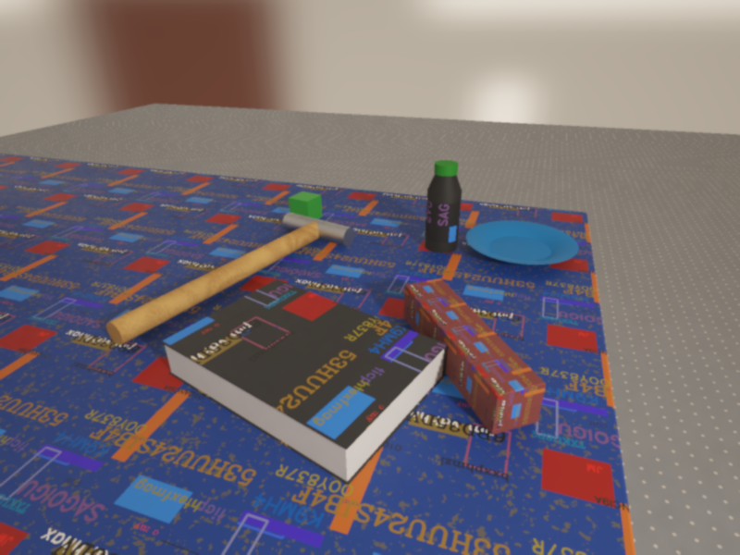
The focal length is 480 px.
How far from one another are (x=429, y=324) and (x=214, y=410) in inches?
7.86

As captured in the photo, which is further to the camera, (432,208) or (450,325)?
(432,208)

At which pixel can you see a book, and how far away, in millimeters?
(310,373), 376 millimeters

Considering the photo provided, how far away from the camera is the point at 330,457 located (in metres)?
0.328

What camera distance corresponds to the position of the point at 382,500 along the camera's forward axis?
1.035 feet

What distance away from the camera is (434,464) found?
34.1 centimetres

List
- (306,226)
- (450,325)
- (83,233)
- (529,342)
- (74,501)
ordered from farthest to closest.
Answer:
1. (83,233)
2. (306,226)
3. (529,342)
4. (450,325)
5. (74,501)

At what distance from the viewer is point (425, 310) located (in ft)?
1.469

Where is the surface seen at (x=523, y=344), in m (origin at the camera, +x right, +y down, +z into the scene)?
(0.148, 0.065, 0.465)

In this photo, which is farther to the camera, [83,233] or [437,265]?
[83,233]

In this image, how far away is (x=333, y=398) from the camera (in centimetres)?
35.1

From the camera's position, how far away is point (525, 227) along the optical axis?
694mm

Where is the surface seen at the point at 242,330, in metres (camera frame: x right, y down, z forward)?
(-0.113, 0.047, 0.429)

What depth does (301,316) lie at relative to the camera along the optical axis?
0.448 m

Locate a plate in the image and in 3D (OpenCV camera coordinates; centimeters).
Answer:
[522,242], at (21.0, -4.8, 66.6)

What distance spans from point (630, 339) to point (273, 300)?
4.653ft

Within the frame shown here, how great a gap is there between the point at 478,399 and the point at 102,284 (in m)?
0.461

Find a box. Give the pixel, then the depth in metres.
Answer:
(475,357), 0.384 metres

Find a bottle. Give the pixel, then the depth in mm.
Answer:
(443, 208), 618 mm

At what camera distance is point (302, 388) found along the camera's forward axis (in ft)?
1.183

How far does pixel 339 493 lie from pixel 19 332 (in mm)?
386
